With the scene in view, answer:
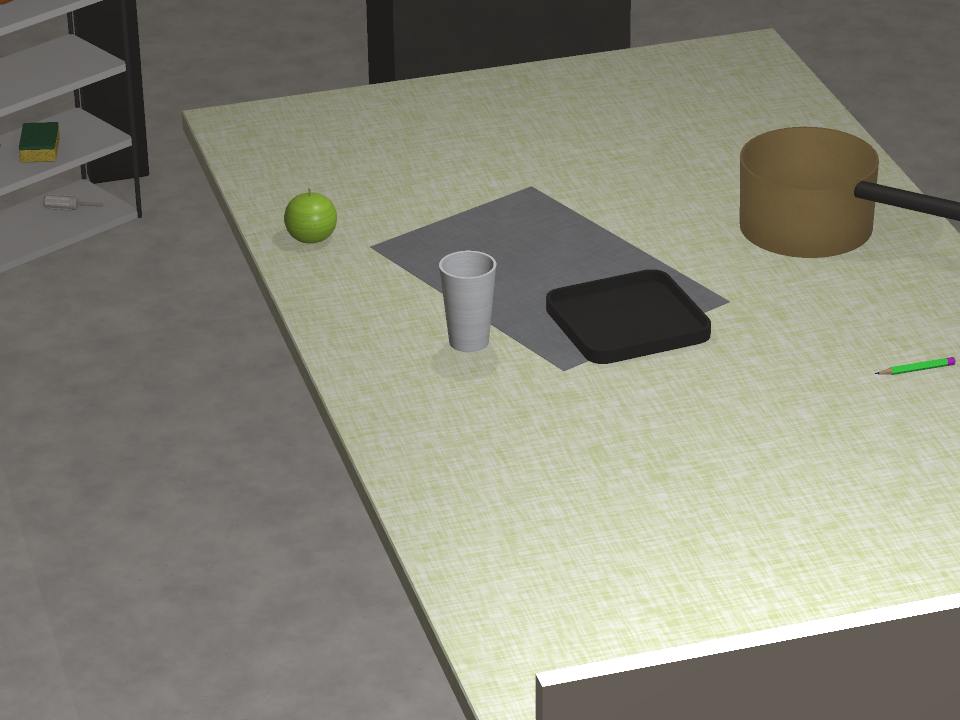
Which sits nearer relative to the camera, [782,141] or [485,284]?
[485,284]

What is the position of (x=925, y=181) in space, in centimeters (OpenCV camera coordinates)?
(75.6, -30.3, 520.9)

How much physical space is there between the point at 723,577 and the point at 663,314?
53.7 cm

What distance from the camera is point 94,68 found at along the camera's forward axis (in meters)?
4.974

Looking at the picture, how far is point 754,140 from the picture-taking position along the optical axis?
381.1cm

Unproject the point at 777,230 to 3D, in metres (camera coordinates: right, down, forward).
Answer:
(0.362, -0.158, 3.736)

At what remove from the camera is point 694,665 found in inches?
105.87

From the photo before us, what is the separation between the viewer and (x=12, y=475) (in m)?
4.458

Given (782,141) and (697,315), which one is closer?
(697,315)

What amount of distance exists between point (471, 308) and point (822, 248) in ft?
1.585

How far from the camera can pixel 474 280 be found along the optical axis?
350.2 centimetres

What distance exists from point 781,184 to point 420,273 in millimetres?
490

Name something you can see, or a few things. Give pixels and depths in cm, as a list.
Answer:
- tray (628, 316): 362.0 cm
- cup (468, 298): 351.6 cm

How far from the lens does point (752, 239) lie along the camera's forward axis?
3.774 meters

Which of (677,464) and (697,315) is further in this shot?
(697,315)

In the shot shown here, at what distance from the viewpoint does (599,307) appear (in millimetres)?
3639

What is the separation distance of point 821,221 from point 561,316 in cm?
36.1

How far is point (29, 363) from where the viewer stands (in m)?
4.730
